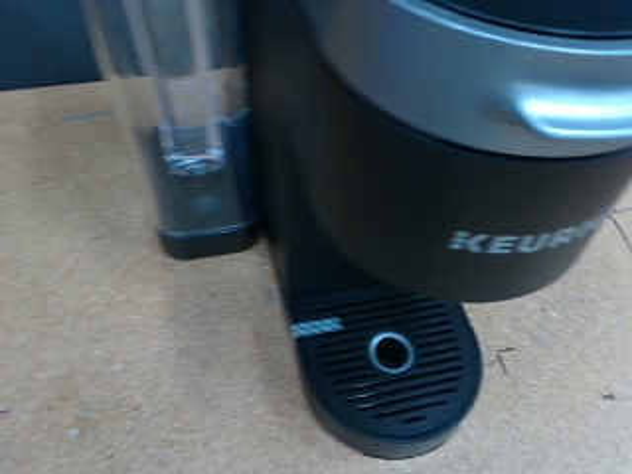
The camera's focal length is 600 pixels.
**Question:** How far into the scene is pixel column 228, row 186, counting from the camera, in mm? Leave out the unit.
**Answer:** 408

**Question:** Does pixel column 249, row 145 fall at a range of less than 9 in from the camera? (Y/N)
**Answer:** N.

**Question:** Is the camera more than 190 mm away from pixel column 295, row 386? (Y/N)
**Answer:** Y.

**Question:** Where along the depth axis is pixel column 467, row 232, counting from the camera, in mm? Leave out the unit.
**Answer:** 188

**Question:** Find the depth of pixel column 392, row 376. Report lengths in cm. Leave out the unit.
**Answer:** 38.0

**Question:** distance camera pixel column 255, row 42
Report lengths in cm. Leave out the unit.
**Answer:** 28.7

